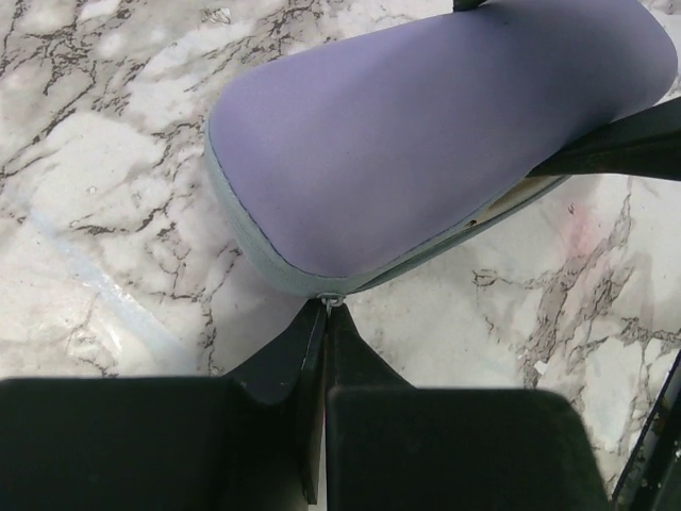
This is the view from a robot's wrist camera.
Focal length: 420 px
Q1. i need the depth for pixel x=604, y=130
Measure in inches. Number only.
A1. 5.2

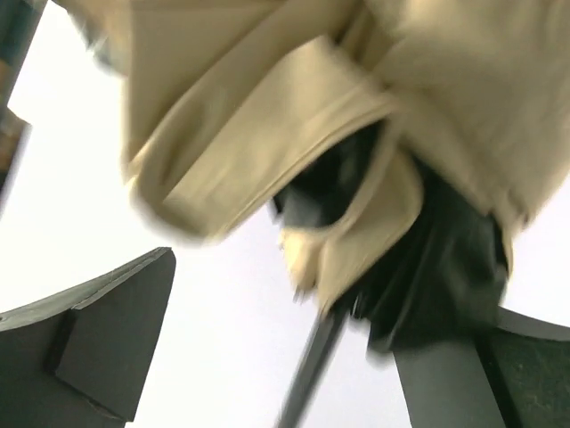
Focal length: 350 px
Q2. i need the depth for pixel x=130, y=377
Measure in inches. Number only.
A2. 4.3

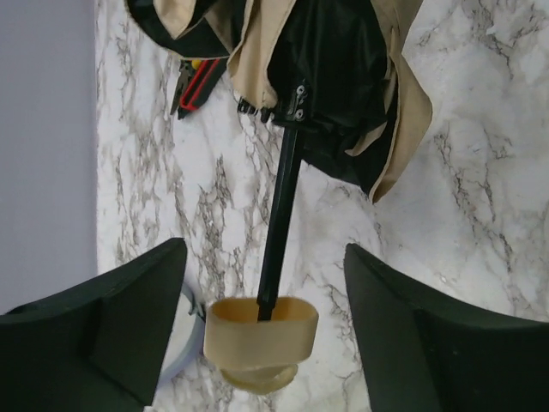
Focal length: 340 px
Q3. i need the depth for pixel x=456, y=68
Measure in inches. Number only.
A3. 11.1

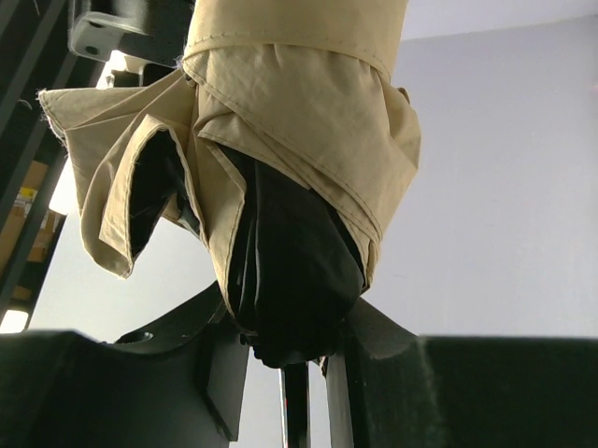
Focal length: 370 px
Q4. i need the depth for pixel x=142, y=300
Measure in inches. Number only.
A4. 29.5

